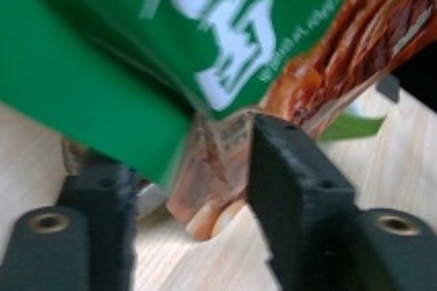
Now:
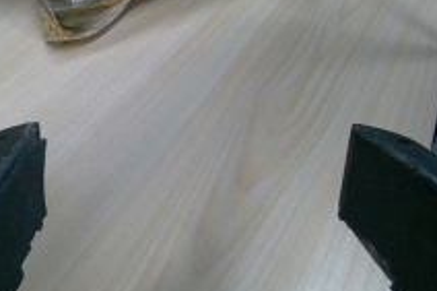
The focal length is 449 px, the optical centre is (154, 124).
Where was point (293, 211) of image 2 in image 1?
out of view
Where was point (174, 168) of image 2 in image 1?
out of view
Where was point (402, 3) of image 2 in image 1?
[427, 207]
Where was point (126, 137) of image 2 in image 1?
out of view
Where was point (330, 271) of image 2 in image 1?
out of view
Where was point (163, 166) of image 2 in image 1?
out of view
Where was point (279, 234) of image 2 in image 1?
out of view
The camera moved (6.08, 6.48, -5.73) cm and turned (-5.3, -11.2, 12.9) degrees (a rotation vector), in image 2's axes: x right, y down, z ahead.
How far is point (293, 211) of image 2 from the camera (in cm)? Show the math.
Match in image 1: out of view, so can't triangulate
Estimated depth ≈ 18.5 cm
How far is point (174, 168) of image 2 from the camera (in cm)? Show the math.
Match in image 1: out of view, so can't triangulate
Estimated depth ≈ 19.2 cm
